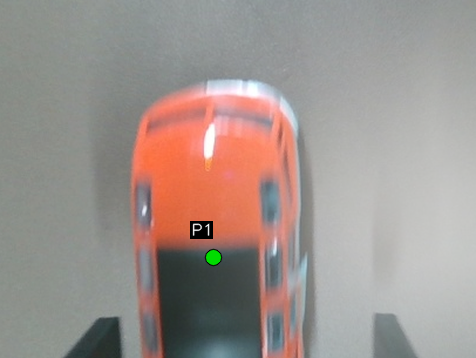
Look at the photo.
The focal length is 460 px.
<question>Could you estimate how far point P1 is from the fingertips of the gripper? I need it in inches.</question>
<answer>About 1.7 inches.</answer>
